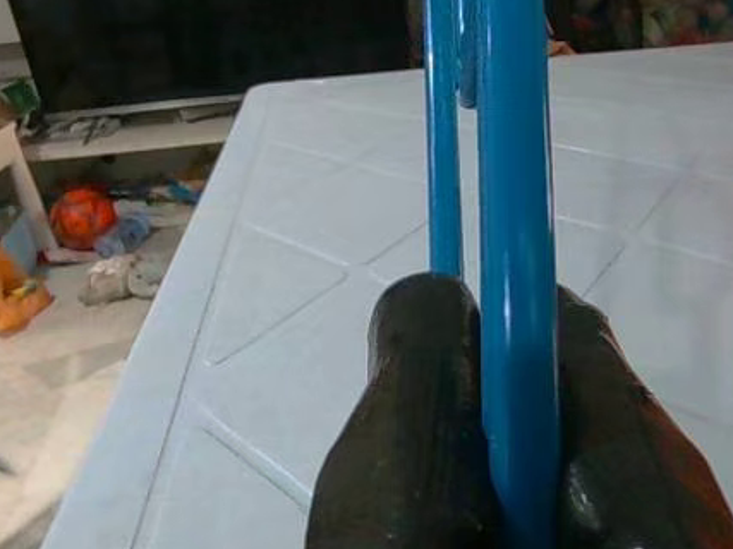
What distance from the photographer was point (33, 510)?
124.5cm

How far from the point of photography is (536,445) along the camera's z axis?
61mm

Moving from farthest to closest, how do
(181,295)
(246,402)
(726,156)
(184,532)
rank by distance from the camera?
(726,156) > (181,295) > (246,402) > (184,532)

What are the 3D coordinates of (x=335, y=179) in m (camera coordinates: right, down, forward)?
(-0.019, -0.062, 0.458)

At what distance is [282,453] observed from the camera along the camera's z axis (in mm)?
228

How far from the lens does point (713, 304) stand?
279 mm

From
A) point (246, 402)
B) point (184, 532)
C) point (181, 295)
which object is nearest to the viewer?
point (184, 532)

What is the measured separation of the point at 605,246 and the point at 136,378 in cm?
21.6

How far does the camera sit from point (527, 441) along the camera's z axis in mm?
61

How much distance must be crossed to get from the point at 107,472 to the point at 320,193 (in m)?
0.242

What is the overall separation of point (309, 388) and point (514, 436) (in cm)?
20.1

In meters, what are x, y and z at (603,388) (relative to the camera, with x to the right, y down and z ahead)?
(0.023, 0.011, 0.066)

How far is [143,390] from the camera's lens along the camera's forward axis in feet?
0.874

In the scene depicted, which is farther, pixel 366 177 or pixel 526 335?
pixel 366 177

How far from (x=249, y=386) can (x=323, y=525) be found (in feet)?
0.675

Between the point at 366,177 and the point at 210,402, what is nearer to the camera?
the point at 210,402

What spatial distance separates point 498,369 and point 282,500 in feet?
0.531

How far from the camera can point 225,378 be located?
26.9 centimetres

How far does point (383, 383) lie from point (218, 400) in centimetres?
19.6

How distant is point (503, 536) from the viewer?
0.061m

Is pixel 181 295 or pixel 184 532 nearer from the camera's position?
pixel 184 532

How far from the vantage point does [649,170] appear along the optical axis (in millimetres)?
420

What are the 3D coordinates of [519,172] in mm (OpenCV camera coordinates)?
(14, -10, 65)
